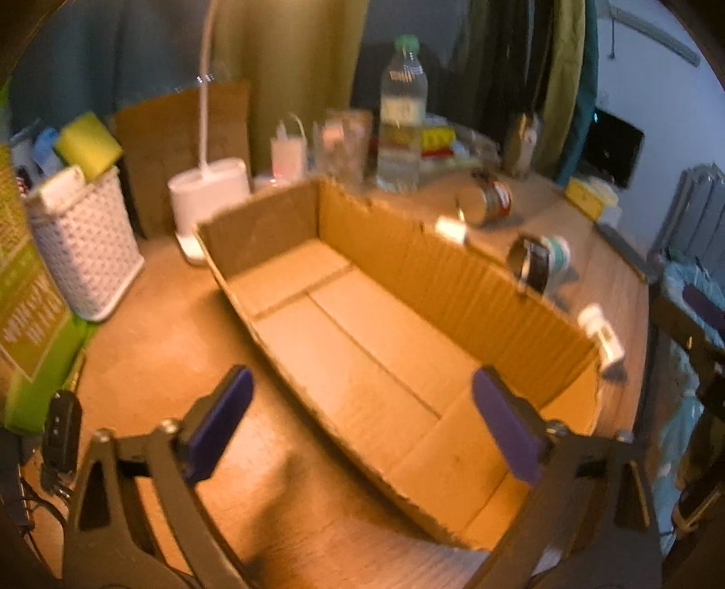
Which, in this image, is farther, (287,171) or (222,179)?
(287,171)

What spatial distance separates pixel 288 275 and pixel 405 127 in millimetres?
252

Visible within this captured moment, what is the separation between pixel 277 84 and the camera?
33.0 cm

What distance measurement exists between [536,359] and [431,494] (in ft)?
0.340

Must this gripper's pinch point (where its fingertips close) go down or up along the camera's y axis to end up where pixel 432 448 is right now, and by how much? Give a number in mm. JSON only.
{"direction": "down", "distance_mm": 54}

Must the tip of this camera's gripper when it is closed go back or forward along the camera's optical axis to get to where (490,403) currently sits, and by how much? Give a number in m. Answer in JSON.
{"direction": "back", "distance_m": 0.044}

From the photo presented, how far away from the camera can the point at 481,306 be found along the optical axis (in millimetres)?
168

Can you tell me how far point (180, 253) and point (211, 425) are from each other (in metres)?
0.257

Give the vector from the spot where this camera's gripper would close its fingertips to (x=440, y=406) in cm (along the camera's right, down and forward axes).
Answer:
(5.1, 3.6, 2.8)

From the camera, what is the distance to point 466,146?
1.827 ft

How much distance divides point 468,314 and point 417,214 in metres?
0.203

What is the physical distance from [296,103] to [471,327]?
0.425 meters

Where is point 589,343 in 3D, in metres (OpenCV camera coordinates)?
(0.130, 0.029, 0.116)

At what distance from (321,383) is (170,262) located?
21.6 centimetres

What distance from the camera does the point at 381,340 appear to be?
0.194m

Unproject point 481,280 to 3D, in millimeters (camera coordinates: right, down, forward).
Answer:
(76, -8, 162)

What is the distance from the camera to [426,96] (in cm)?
29.9

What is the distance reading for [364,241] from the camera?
22.7 centimetres

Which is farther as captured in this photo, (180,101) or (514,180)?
(514,180)

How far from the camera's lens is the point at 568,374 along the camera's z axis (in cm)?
13.1

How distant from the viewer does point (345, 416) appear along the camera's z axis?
0.499 feet

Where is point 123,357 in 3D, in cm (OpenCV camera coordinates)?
(-18.9, 5.2, 15.9)

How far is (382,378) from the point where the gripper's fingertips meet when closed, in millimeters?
49

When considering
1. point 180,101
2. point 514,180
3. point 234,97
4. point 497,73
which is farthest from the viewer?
point 497,73

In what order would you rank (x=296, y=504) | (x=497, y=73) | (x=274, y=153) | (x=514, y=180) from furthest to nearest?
1. (x=497, y=73)
2. (x=514, y=180)
3. (x=274, y=153)
4. (x=296, y=504)

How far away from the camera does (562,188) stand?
0.529 m

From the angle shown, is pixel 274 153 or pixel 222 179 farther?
pixel 274 153
